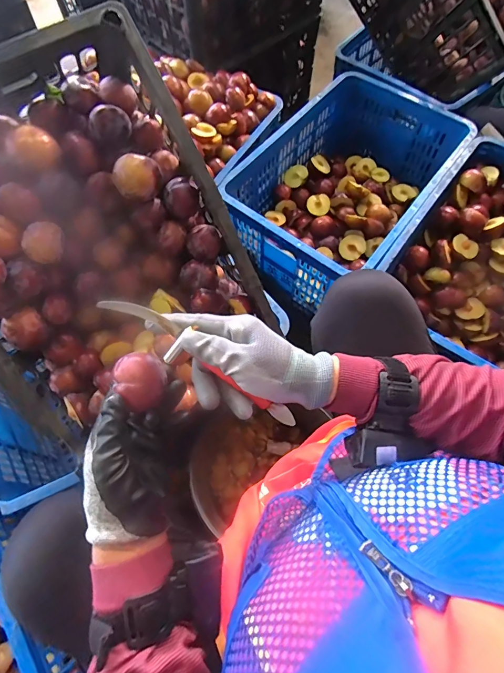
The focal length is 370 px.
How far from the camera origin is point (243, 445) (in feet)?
2.37

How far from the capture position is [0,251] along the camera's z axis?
455 mm

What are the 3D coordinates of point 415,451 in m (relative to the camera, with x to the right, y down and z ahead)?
(0.149, 0.105, 0.334)

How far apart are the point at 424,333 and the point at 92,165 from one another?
50.8 cm

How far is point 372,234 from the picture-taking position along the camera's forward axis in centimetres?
91.0

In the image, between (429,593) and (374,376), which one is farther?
(374,376)

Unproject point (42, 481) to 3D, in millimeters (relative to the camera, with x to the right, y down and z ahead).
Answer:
(-388, 268, 681)

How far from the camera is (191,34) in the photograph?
2.804 feet

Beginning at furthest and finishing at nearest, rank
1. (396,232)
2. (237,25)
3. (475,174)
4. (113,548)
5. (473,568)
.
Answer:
1. (237,25)
2. (475,174)
3. (396,232)
4. (113,548)
5. (473,568)

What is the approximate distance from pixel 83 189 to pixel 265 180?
0.52 meters

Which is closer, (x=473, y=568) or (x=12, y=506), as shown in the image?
(x=473, y=568)

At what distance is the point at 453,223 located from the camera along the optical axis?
2.591 ft

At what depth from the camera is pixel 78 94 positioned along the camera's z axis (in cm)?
48.2

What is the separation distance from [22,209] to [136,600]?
461 mm

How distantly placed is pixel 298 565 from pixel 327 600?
38 millimetres

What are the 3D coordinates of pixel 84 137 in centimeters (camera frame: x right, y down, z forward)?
(-22.9, -27.2, 49.9)

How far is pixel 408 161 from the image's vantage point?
101.0cm

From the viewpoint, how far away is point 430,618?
192mm

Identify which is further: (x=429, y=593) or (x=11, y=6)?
(x=11, y=6)

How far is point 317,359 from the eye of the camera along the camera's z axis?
0.34 m

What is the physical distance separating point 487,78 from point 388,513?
1.11 meters

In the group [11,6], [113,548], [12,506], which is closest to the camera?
[113,548]

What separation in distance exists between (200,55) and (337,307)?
807mm
